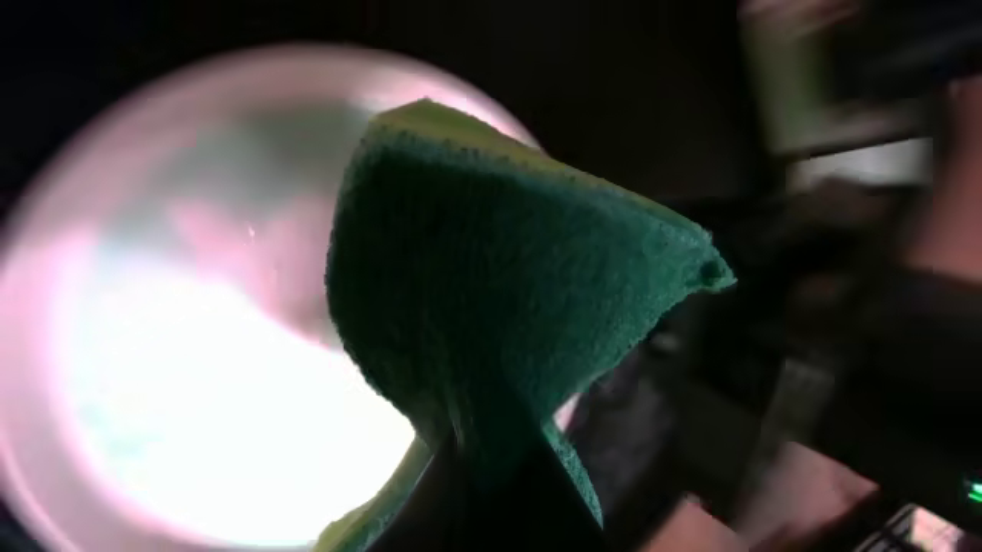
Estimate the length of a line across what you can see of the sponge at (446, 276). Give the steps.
Real span ≈ 6.0 cm
Opposite edges: (334, 214), (610, 368)
Apparent span = √((610 - 334)² + (368 - 214)²) = 316 px
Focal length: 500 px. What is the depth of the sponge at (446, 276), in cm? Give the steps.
Depth = focal length × real span / apparent span = 500 × 6.0 / 316 = 9.5 cm
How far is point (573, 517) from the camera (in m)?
0.061
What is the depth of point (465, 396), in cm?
9.1
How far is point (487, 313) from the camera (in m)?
0.089
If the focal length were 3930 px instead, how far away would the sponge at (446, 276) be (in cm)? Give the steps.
Depth = focal length × real span / apparent span = 3930 × 6.0 / 316 = 74.6 cm
